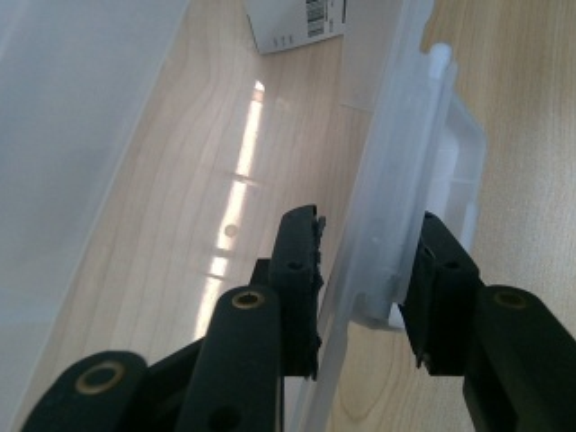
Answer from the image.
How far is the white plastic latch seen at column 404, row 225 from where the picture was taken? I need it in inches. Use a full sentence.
From the lens, the white plastic latch seen at column 404, row 225 is about 3.1 inches away.

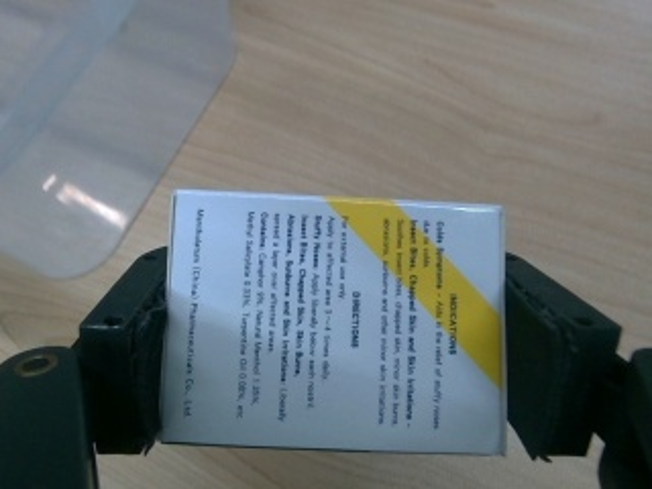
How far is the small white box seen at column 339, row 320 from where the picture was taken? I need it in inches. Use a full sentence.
From the lens, the small white box seen at column 339, row 320 is about 3.0 inches away.

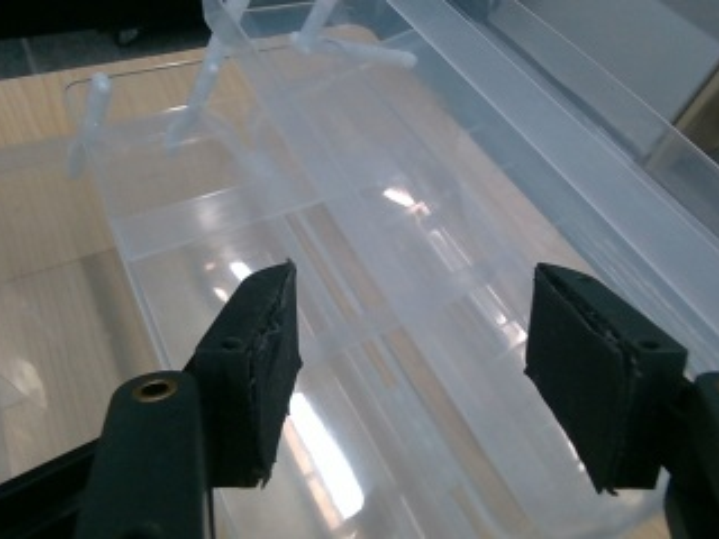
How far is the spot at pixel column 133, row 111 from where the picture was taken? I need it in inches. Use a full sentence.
From the lens, the spot at pixel column 133, row 111 is about 18.0 inches away.

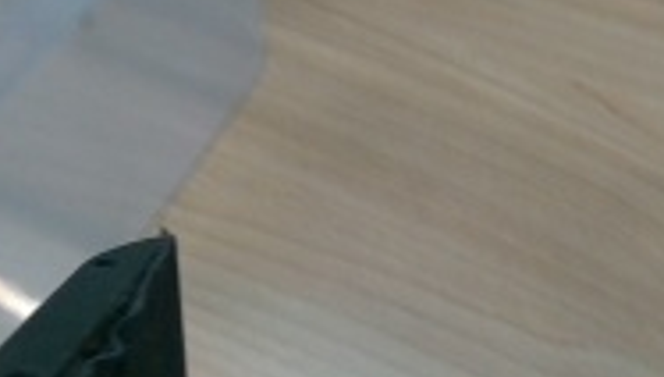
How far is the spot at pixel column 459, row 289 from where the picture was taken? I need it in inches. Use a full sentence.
From the lens, the spot at pixel column 459, row 289 is about 8.9 inches away.

